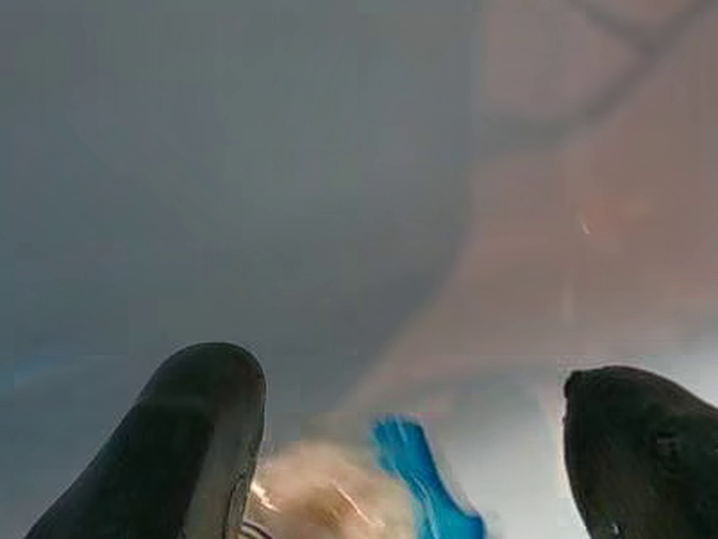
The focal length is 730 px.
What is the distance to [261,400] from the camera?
0.316 feet

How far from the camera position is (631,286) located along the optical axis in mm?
240

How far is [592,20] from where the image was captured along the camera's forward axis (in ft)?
0.722

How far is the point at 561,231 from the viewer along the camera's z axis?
0.246 metres

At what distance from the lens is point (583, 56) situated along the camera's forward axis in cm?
22.7

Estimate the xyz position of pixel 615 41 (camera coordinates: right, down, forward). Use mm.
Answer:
(77, -69, 223)

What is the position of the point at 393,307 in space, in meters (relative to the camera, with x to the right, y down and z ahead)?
(0.011, 0.012, 0.224)

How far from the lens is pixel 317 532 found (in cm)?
13.6

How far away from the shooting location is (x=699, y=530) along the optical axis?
63 mm

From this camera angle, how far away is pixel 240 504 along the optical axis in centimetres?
8.1

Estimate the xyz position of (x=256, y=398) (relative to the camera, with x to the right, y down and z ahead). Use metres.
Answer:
(-0.013, 0.017, 0.092)

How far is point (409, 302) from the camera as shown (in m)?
0.227
